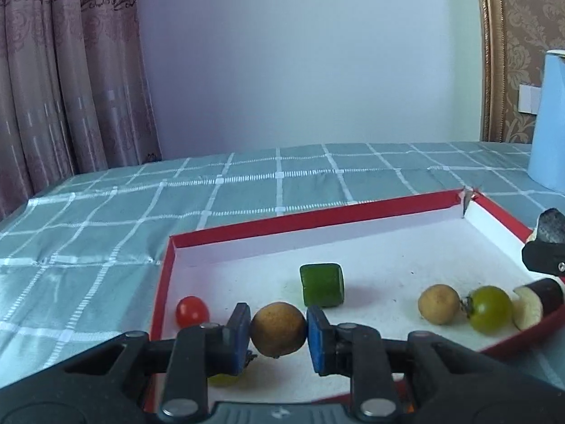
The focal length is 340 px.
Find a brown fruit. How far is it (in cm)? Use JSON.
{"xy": [278, 329], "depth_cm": 13.6}
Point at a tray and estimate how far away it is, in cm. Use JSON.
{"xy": [398, 247], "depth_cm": 31.2}
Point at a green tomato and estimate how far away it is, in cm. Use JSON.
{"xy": [489, 309], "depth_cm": 19.2}
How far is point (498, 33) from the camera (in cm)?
73.5
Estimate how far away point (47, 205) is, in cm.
50.6
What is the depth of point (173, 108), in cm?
124.8
